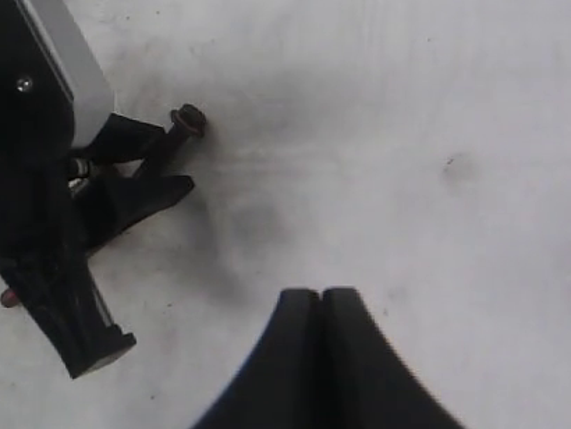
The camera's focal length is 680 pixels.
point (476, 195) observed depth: 31 cm
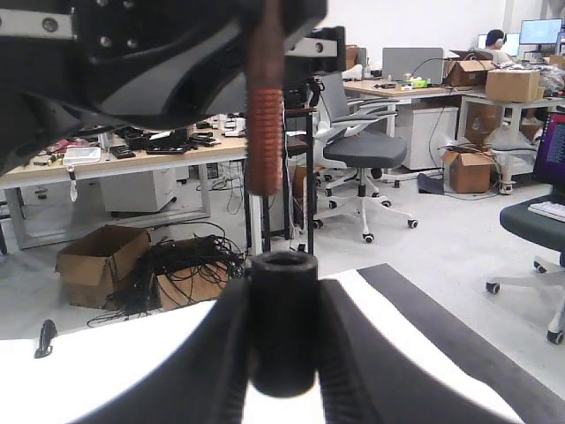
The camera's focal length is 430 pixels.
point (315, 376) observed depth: 11 cm
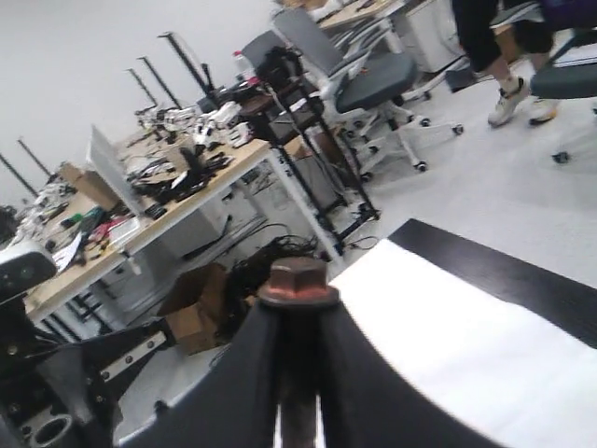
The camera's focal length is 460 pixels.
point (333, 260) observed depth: 206 cm
